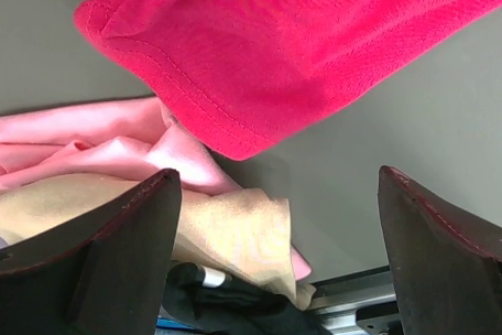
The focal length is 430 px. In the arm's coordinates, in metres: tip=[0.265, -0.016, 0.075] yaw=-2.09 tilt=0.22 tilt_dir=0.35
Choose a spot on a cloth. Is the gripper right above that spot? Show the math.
Cloth: pixel (232, 310)
Spot straight below the gripper: (297, 90)
Error right in the image ≈ -0.026 m
Error up in the image ≈ -0.113 m
Image right, in the arm's axes = (cos(yaw), sin(yaw)) = (cos(-2.09), sin(-2.09)) = (-0.496, -0.868)
Image up, in the arm's axes = (-sin(yaw), cos(yaw)) = (0.868, -0.496)
Move = error right × image right + error up × image up = -0.026 × (-0.496, -0.868) + (-0.113) × (0.868, -0.496) = (-0.085, 0.079) m
Target = tip + move = (0.265, -0.016) + (-0.085, 0.079) = (0.180, 0.063) m
Distance to move = √((-0.085)² + 0.079²) = 0.116 m
Lined up (within 0.02 m)? 0.116 ≥ 0.02, so no
